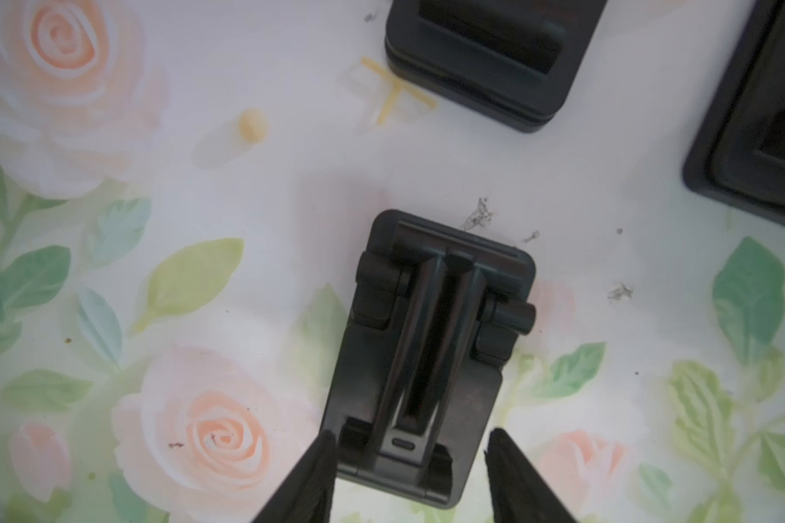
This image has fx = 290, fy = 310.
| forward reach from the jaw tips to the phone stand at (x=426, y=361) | 2 cm. |
